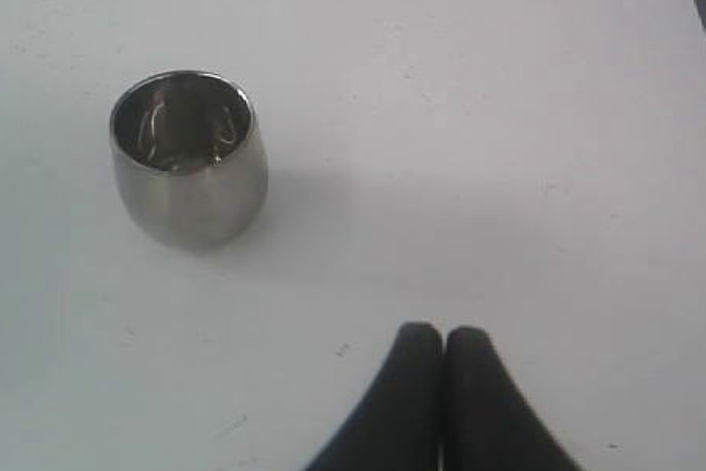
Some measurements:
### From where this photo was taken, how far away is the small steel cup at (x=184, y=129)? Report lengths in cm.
41.4 cm from the camera.

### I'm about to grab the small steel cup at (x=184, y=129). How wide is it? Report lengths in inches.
Approximately 2.7 in.

